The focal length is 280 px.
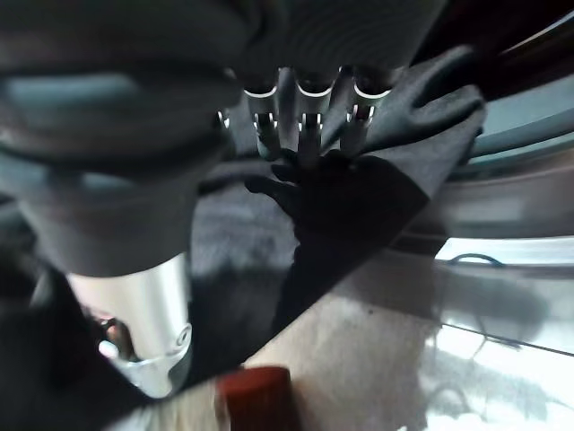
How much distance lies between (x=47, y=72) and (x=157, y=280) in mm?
55

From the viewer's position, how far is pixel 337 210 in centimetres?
15.8

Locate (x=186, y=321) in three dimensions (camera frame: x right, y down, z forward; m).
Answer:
(-0.031, 0.032, 0.099)

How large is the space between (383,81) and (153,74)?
9.8 cm

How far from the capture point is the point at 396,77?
115 millimetres

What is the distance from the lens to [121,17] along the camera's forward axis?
1.63 inches

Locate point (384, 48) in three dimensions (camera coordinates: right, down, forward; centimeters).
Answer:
(2.7, -4.4, 6.9)

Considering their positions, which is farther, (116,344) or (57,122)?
(116,344)

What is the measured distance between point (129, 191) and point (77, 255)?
25mm

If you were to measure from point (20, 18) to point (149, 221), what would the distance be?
4.2cm

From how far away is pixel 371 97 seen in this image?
0.423ft

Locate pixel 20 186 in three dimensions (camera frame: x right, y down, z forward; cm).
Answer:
(-5.0, -0.8, 5.6)

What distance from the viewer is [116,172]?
5.8cm

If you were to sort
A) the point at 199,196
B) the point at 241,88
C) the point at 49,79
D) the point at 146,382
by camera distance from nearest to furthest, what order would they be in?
the point at 49,79 → the point at 241,88 → the point at 146,382 → the point at 199,196

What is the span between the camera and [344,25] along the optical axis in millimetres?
61

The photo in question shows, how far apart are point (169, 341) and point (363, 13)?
105 mm

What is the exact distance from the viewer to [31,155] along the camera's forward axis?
5.4 cm

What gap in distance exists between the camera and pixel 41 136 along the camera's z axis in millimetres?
51

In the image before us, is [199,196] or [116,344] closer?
[116,344]

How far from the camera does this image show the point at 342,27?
0.062m

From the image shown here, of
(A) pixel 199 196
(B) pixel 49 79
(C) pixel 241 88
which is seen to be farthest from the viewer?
(A) pixel 199 196

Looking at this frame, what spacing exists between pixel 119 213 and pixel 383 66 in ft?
0.249

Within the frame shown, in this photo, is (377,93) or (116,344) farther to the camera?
(377,93)
